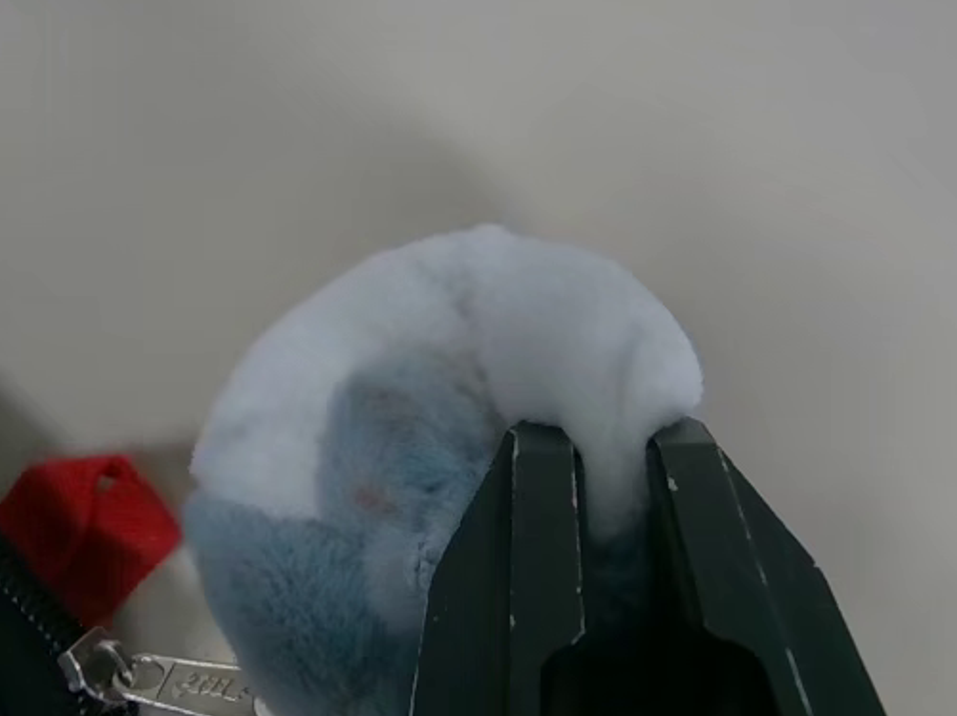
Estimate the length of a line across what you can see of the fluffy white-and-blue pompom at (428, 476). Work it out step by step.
Physical size ≈ 6.4 cm
Edge pixels: (214, 616), (673, 317)
Apparent size = √((673 - 214)² + (616 - 317)²) = 548 px
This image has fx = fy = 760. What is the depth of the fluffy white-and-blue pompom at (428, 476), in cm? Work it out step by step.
Distance = focal length · physical size / apparent size = 760 · 6.4 / 548 = 8.9 cm
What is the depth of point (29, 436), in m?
0.136
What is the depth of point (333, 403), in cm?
9.1
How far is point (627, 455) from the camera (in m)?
0.078
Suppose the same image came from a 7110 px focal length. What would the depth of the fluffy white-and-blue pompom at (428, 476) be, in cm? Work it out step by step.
Distance = focal length · physical size / apparent size = 7110 · 6.4 / 548 = 83.0 cm
